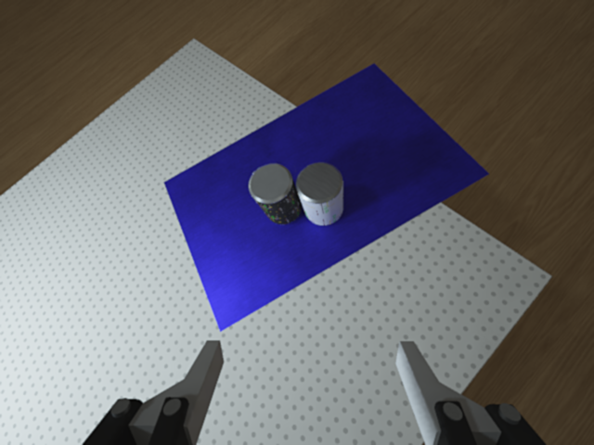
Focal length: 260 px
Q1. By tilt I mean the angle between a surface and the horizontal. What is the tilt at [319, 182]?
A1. 0 deg.

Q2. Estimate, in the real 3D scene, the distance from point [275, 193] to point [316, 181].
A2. 6.9 centimeters.

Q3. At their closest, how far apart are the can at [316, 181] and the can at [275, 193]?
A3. 0.6 centimeters.

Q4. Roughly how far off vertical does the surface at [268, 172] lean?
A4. 90 deg.

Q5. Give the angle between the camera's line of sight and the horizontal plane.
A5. 68 deg.

